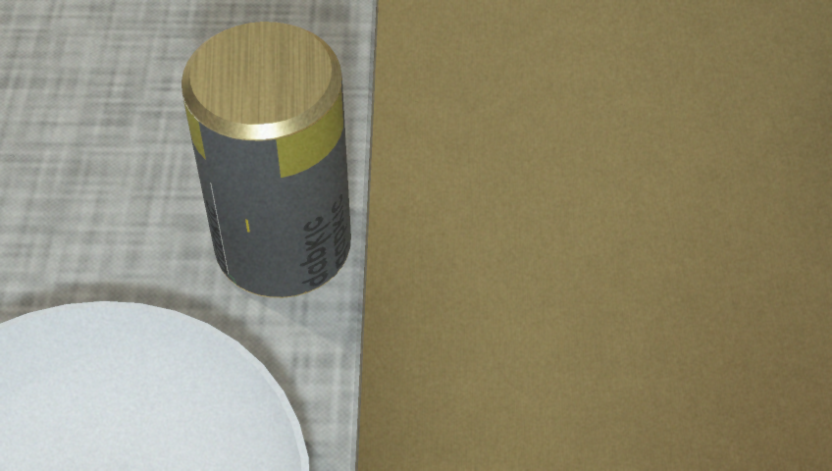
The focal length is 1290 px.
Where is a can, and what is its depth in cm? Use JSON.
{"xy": [271, 156], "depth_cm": 52.1}
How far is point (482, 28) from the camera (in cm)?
184.4
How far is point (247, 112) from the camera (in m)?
0.515
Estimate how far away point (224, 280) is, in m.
0.614
